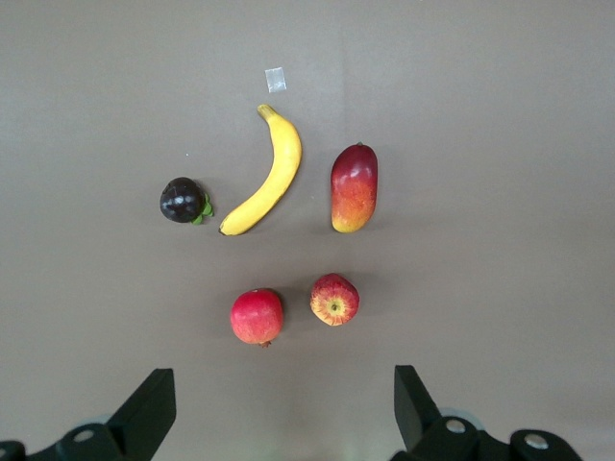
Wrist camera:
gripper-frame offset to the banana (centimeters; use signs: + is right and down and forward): -7.2, -6.3, +35.5
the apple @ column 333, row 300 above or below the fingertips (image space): above
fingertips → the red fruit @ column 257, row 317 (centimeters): 36.8
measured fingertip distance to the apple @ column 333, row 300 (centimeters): 35.6
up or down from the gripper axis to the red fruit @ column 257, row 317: down
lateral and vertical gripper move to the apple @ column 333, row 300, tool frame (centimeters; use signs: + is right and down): +4.2, +5.9
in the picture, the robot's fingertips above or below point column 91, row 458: above
